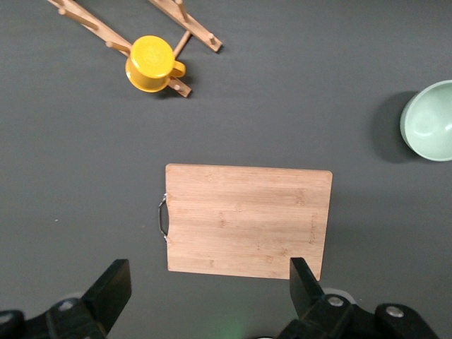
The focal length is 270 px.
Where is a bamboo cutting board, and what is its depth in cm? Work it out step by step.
Location: (241, 220)
Edge pixels: (169, 217), (325, 225)
Size in pixels = sqrt((325 - 169)**2 + (225 - 217)**2) = 156 px
Real size ~ 32.5 cm
Depth = focal length * real size / size in pixels = 270 * 32.5 / 156 = 56.2 cm
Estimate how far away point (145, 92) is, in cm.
53.6
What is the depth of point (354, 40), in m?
0.493
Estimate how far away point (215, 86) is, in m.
0.525
